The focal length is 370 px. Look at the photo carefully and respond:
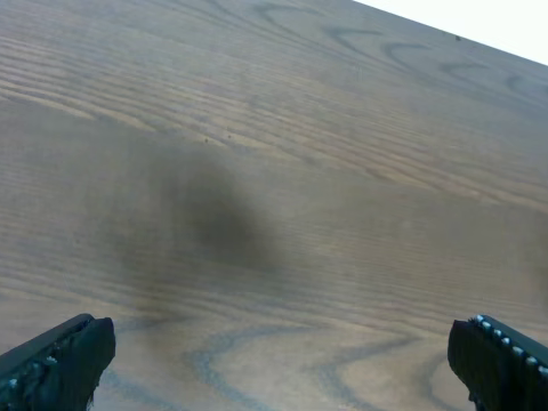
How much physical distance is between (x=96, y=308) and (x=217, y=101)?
25.2cm

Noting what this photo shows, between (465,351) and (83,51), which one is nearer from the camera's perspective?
(465,351)

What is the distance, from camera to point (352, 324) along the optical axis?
350mm

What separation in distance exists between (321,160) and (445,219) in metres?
0.168

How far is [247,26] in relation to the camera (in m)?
0.496

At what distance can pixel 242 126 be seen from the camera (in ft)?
1.379

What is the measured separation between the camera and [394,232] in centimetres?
41.2

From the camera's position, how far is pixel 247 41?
484mm

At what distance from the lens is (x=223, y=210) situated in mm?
367

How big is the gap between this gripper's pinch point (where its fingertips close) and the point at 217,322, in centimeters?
23.8

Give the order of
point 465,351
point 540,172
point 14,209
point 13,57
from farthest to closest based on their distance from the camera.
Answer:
point 540,172, point 13,57, point 14,209, point 465,351

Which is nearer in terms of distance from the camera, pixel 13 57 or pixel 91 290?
pixel 91 290

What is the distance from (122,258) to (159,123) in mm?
149

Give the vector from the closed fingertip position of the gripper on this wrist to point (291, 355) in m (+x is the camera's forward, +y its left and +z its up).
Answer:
(0.227, -0.014, -0.097)

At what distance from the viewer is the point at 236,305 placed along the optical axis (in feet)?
1.079

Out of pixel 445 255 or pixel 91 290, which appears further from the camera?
pixel 445 255

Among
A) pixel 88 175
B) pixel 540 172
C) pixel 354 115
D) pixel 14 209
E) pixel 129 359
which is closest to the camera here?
pixel 129 359

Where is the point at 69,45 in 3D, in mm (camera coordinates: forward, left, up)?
(406, 222, 174)

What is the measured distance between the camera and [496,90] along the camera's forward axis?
1.949 ft

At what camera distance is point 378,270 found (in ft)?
1.260

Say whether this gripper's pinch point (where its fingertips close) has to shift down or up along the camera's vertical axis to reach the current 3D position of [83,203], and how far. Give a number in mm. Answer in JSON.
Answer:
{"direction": "up", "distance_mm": 35}

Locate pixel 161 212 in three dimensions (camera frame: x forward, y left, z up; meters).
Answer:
(0.349, 0.104, -0.007)

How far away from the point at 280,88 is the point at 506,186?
0.336m

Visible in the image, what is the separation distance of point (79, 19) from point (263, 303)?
0.378 metres

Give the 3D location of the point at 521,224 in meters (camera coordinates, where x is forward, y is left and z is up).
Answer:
(0.474, -0.324, -0.025)

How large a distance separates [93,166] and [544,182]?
591 mm

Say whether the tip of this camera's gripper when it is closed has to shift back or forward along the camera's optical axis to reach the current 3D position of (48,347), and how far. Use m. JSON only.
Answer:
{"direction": "back", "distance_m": 0.018}
